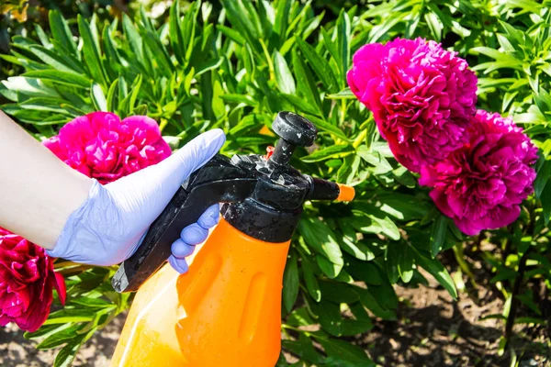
narrower than 30 cm, the pink peony flower at pixel <415, 97>? (Y/N)
Y
From this photo, how wide is the latex glove? [cm] Leave out the unit.
9.3
What's the grasp width for the black pump cap at pixel <291, 136>? [cm] Leave out the unit.
4.3
The black pump handle: how long? [cm] Leave out the unit.
14.5
